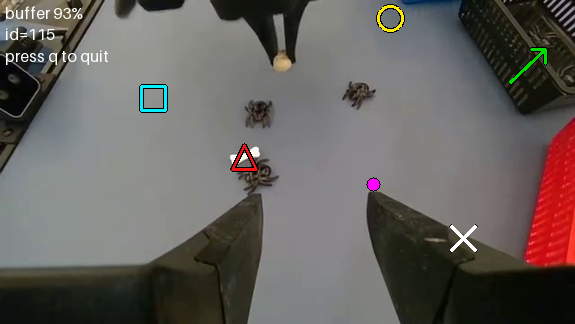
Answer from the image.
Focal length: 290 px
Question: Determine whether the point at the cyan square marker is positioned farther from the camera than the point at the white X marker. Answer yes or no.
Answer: yes

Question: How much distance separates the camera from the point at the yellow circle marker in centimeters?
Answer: about 31.3 centimeters

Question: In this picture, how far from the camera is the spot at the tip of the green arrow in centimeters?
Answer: about 28.0 centimeters

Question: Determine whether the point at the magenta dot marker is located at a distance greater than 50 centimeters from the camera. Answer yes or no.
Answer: no

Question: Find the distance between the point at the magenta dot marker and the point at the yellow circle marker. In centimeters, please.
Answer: about 19.3 centimeters

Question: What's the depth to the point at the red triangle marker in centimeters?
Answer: about 24.7 centimeters

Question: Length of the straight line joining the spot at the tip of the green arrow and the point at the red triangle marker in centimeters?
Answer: about 30.6 centimeters

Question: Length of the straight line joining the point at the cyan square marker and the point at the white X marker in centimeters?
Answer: about 28.3 centimeters

